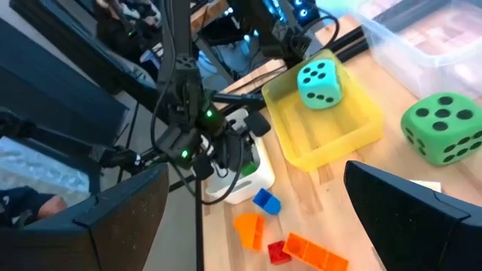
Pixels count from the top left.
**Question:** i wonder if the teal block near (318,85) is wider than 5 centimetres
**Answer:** Yes

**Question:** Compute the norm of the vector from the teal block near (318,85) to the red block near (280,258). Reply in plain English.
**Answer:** The straight-line distance between the teal block near (318,85) and the red block near (280,258) is 34.0 centimetres.

